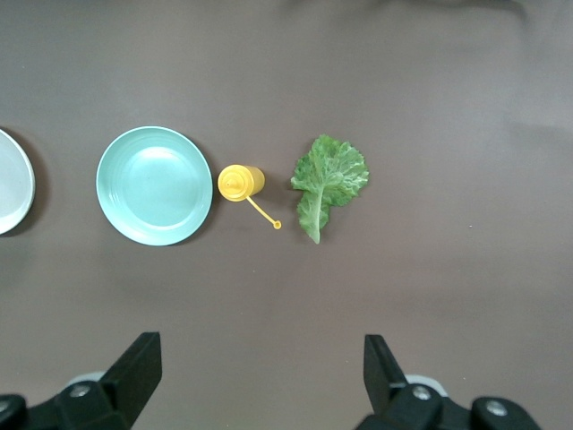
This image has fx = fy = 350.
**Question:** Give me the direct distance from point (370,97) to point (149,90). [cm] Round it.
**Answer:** ~37 centimetres

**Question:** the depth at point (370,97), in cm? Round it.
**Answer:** Estimated at 56 centimetres.

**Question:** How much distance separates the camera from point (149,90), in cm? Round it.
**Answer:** I'd estimate 58 centimetres.

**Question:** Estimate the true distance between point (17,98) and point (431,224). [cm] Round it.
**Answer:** My estimate is 74 centimetres.

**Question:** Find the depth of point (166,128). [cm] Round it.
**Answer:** Looks like 56 centimetres.

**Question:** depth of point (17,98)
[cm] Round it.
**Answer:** I'd estimate 59 centimetres.

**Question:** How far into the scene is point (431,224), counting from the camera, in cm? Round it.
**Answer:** Somewhere near 59 centimetres.

